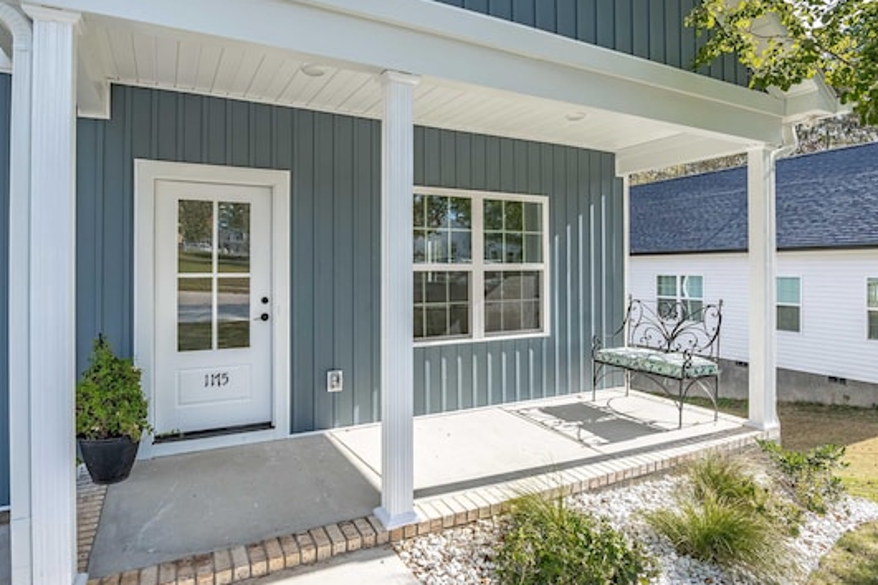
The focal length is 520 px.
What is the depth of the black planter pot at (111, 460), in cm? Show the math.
Edge pixels: (78, 446), (139, 446)
Real size ~ 36.1 cm
Size in the image = 139 - 78 = 61 px
Depth = focal length * real size / size in the image = 520 * 36.1 / 61 = 307.7 cm
